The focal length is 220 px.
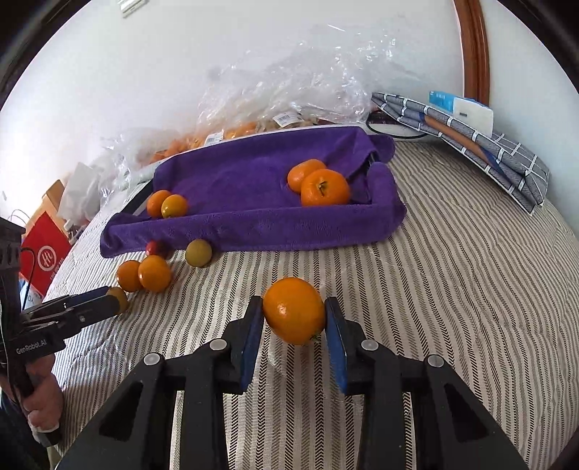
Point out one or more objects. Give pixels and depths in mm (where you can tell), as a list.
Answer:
- box (473,115)
- towel (253,181): 273 mm
- red bag (45,253)

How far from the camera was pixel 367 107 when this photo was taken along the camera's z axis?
0.291 m

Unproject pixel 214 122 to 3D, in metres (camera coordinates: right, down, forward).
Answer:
(-0.176, -0.279, 0.425)

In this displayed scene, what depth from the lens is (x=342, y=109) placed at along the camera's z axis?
31.3cm

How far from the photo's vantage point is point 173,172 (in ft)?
1.096

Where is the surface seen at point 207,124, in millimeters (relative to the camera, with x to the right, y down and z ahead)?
(-194, -279, 429)

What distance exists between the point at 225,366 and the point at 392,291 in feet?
0.384

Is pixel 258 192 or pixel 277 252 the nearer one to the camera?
pixel 277 252

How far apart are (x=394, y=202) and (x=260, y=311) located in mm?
131

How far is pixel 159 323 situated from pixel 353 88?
40.8 centimetres

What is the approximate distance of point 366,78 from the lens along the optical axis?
0.264 m

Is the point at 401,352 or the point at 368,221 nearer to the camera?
the point at 401,352

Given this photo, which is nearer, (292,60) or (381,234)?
(381,234)

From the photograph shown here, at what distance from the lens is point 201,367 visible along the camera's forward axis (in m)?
0.063

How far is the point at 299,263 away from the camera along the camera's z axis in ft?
0.565

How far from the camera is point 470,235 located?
0.512 ft

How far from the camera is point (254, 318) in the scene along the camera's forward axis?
9.7 centimetres
